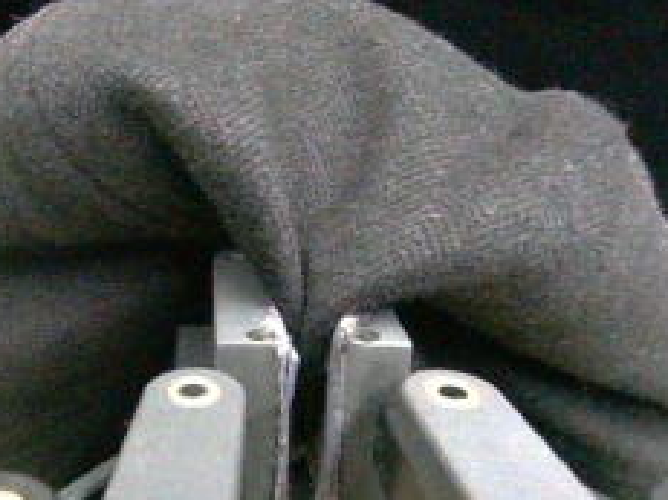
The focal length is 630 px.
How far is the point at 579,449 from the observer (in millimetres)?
101

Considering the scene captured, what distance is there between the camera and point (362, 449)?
85 mm

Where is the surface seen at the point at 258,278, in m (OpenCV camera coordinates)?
(-0.011, 0.004, 0.091)

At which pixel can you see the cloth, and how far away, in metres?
(253,195), 0.078 metres

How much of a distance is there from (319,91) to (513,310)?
0.039 m

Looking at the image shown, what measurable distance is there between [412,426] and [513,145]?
0.041m

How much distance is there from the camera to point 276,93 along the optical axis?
0.276ft

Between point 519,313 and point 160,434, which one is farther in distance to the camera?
point 519,313

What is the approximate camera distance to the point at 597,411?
9.9cm

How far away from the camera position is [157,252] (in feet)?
0.319

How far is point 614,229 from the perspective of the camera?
0.289 feet

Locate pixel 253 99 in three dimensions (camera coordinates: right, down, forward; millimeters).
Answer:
(-11, -19, 81)

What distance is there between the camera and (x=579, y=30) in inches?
45.40

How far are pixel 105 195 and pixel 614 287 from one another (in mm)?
68

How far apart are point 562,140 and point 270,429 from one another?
55mm

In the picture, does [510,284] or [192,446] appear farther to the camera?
[510,284]

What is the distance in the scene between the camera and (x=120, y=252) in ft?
0.309
